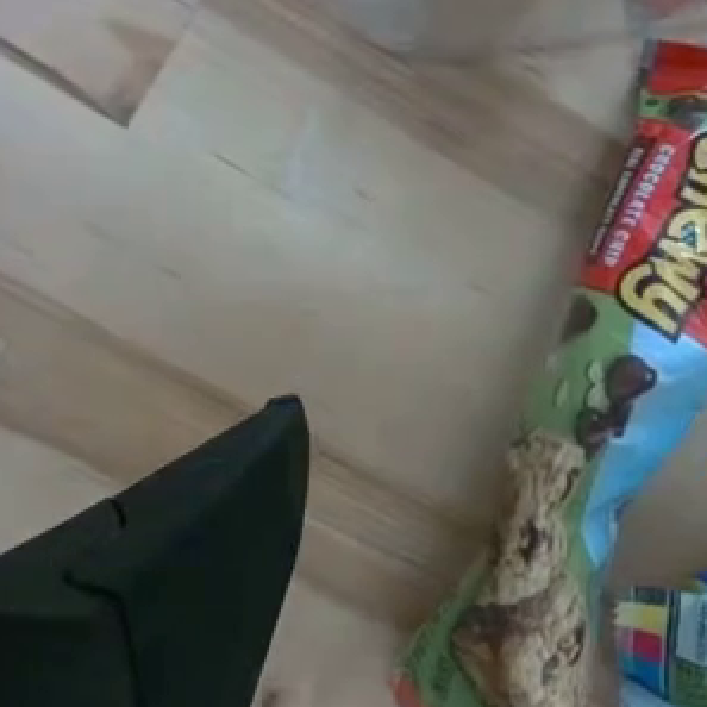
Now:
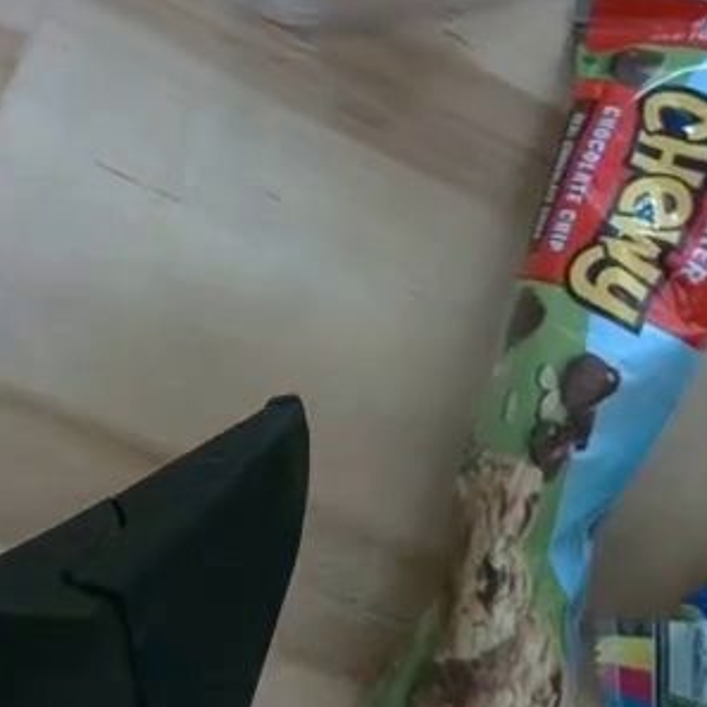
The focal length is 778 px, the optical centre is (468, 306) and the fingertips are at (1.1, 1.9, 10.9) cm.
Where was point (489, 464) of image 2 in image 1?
[539, 441]
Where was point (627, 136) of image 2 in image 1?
[679, 172]
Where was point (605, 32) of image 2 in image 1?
[666, 79]
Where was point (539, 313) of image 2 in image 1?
[591, 316]
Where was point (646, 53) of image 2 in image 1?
[700, 101]
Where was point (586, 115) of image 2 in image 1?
[645, 150]
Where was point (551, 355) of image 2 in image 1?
[599, 353]
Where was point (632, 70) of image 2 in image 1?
[687, 114]
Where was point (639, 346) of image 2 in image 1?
[675, 352]
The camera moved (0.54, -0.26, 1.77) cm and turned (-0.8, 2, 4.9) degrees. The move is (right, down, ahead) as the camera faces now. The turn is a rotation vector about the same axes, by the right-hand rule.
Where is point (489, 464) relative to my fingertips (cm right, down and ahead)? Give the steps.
Same point in image 1: (539, 441)
Lens distortion: small
With the camera's turn undone = (539, 441) rotated by (0.8, -2, -4.9) degrees = (522, 424)
Shift in y = 424 - 464 = -40 px
Pixels from centre = 424 - 306 = 118 px
Depth = (focal length × move down - pixels from centre × move ahead) / shift = (778 × (-0.26) - 118 × 1.77) / (-40) = (-202.28 - 208.86) / (-40) = -411.14 / (-40) = 10.3 cm
Right of the camera = (x - centre x) × depth / focal length = (489 - 468) × 10.3 / 778 = 0.3 cm
Down from the camera = (y - centre y) × depth / focal length = (464 - 306) × 10.3 / 778 = 2.1 cm
Offset = (right, down, depth) - fingertips = (0.3, 2.1, 10.3) - (1.1, 1.9, 10.9) = (-0.8, 0.2, -0.6) cm
Would the fingertips close on that exact spot? yes
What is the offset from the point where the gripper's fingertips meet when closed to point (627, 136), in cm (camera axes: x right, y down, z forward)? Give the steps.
Same point in image 1: (679, 172)
Lens distortion: small, but the shift is too small to rely on once the turn is undone
Estimated depth ≈ 10.7 cm
Right of the camera = (x - centre x) × depth / focal length = (627 - 468) × 10.7 / 778 = 2.2 cm
Down from the camera = (y - centre y) × depth / focal length = (136 - 306) × 10.7 / 778 = -2.3 cm
Offset = (right, down, depth) - fingertips = (2.2, -2.3, 10.7) - (1.1, 1.9, 10.9) = (1.1, -4.2, -0.2) cm
Would the fingertips close on that exact spot? no
